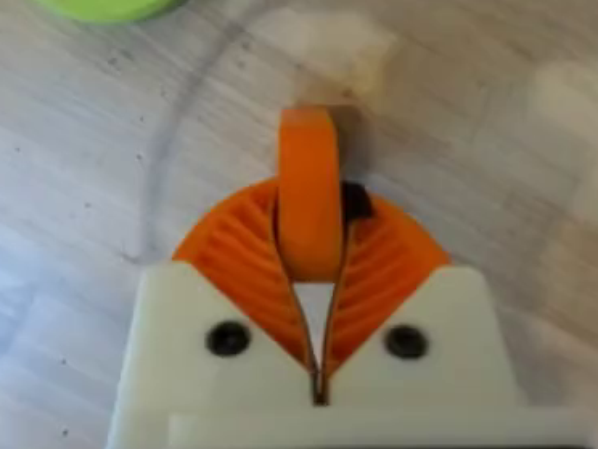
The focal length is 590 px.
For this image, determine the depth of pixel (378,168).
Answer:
0.247 m or so.
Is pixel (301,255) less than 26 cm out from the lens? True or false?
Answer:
true
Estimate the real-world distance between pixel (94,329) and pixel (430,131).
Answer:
About 0.182 m.
